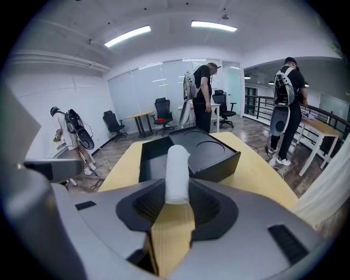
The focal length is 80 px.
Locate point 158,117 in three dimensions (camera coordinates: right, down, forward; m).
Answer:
(-0.626, -0.714, 2.591)

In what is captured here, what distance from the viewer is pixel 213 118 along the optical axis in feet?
9.81

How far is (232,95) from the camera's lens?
2808mm

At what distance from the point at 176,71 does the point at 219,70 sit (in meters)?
1.58

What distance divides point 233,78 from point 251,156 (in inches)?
152.99

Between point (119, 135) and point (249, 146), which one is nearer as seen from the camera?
point (249, 146)

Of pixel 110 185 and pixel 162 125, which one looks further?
pixel 162 125

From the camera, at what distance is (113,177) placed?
0.24 m

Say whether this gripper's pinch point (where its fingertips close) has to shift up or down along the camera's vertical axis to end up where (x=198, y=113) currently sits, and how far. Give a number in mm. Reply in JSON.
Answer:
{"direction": "up", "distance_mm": 464}

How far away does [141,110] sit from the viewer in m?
2.87

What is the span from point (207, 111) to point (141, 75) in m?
2.79

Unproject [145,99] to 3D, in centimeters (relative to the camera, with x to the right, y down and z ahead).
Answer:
(-117.4, -143.1, 271.7)

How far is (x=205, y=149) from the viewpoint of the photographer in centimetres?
22.5

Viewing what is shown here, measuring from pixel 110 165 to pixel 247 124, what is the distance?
401.5cm

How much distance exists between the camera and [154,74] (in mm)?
2369

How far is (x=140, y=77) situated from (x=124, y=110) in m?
1.40

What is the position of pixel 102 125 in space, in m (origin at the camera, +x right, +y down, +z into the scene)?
(-2.738, -0.521, 2.362)

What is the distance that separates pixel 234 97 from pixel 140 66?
380.5 centimetres

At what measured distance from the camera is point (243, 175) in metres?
0.20

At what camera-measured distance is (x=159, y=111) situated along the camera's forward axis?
8.313ft

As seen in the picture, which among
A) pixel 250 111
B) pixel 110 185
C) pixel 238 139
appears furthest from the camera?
pixel 250 111

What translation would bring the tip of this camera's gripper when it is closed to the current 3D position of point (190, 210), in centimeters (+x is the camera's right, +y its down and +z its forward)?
(3.5, 10.1, 4.1)

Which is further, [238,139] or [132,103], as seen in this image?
[132,103]

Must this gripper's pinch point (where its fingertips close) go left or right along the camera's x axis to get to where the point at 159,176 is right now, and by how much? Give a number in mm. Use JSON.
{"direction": "left", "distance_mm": 51}

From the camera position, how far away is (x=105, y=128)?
2.51 meters

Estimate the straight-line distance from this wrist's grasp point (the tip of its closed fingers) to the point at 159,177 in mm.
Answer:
153

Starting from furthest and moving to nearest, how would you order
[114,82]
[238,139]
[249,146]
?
[114,82] > [249,146] > [238,139]
